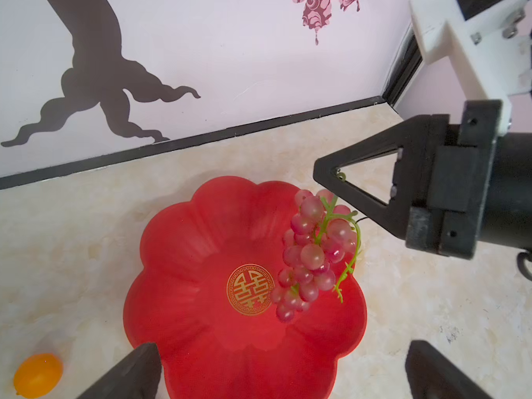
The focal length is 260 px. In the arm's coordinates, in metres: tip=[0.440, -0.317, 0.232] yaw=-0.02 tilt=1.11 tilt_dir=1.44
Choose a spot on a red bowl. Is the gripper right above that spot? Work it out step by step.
Red bowl: pixel (241, 364)
Spot straight below the gripper: (237, 392)
Offset right in the image ≈ 0.004 m
Offset up in the image ≈ 0.025 m
Image right, in the arm's axes = (cos(yaw), sin(yaw)) = (cos(-0.02), sin(-0.02)) = (1.000, -0.020)
Image up, in the arm's axes = (-sin(yaw), cos(yaw)) = (0.020, 1.000)
Move = offset right × image right + offset up × image up = 0.004 × (1.000, -0.020) + 0.025 × (0.020, 1.000) = (0.005, 0.025) m
Target = tip + move = (0.440, -0.317) + (0.005, 0.025) = (0.445, -0.292) m
Length of the move = √(0.005² + 0.025²) = 0.025 m
Lined up (within 0.02 m)? 0.025 ≥ 0.02, so no
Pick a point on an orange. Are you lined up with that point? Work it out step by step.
Orange: pixel (39, 372)
Spot straight below the gripper: (237, 392)
Offset right in the image ≈ -0.168 m
Offset up in the image ≈ 0.015 m
Image right, in the arm's axes = (cos(yaw), sin(yaw)) = (cos(-0.02), sin(-0.02)) = (1.000, -0.020)
Image up, in the arm's axes = (-sin(yaw), cos(yaw)) = (0.020, 1.000)
Move = offset right × image right + offset up × image up = -0.168 × (1.000, -0.020) + 0.015 × (0.020, 1.000) = (-0.168, 0.018) m
Target = tip + move = (0.440, -0.317) + (-0.168, 0.018) = (0.272, -0.299) m
Length of the move = √((-0.168)² + 0.018²) = 0.169 m
Lined up (within 0.02 m)? 0.169 ≥ 0.02, so no
